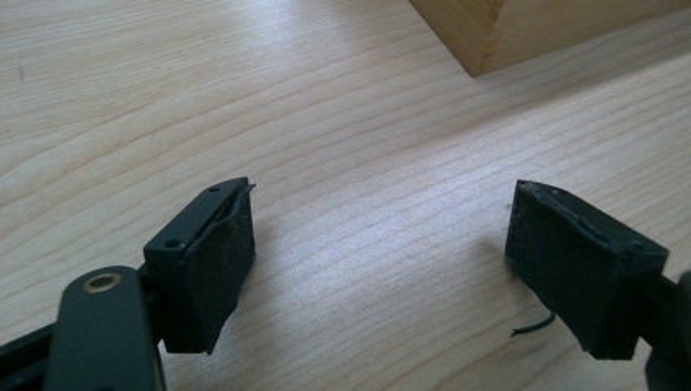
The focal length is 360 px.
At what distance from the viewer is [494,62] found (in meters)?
0.13

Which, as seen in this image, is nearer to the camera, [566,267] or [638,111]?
[566,267]

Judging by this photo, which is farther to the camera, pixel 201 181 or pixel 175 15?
pixel 175 15

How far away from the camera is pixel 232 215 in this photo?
3.03 inches

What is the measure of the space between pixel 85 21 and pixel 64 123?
55 mm

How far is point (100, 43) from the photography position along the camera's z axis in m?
0.14

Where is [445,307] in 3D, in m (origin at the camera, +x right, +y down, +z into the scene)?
(0.028, 0.031, 0.098)

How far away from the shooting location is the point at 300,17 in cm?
15.2

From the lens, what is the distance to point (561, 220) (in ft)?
0.24

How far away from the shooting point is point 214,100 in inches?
5.17

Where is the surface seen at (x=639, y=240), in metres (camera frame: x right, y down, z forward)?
(0.051, 0.008, 0.061)

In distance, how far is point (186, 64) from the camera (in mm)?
139

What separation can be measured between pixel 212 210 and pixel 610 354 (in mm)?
82

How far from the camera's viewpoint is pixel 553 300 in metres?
0.08

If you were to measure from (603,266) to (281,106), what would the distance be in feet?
0.35

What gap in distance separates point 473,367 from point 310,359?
0.04m

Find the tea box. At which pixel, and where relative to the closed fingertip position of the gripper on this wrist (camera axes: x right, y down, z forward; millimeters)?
(497, 38), offset (43, -62, 9)
